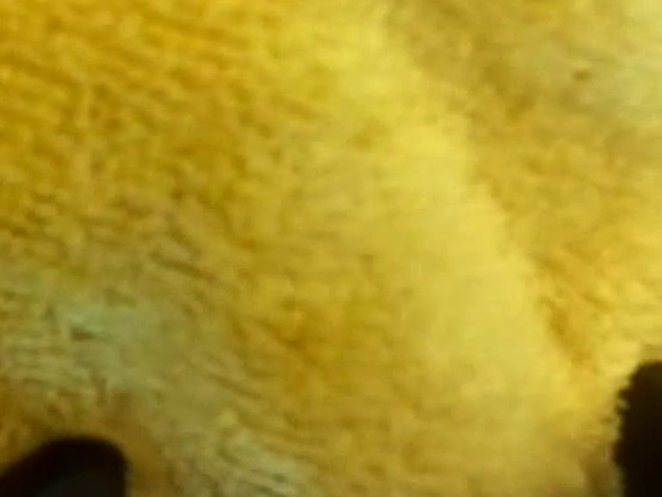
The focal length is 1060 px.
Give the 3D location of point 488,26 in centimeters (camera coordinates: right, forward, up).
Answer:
(1.8, 12.9, 2.6)

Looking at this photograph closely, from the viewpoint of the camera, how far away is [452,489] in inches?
5.30

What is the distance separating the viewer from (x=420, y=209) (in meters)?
0.129

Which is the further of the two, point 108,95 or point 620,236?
point 620,236

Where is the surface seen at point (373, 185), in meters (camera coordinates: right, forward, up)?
(0.005, 0.126, 0.007)

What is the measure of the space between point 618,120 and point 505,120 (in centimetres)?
1.3

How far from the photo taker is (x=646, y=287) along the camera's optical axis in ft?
0.478

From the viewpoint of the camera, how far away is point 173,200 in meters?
0.119

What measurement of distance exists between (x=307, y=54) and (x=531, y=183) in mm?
36

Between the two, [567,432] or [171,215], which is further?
[567,432]

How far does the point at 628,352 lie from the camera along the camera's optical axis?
0.481ft

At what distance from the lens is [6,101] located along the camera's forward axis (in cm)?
11.2

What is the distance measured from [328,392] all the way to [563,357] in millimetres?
34

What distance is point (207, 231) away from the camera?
0.121 m

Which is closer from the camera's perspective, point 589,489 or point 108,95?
point 108,95

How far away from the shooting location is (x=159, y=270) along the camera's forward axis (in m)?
0.121

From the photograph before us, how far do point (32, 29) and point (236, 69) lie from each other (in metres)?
0.023

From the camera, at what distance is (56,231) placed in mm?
117

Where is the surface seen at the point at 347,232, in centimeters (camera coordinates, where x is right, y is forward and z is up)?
(0.2, 12.5, 0.2)

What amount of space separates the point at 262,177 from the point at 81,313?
27mm

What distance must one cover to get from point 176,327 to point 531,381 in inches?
1.83
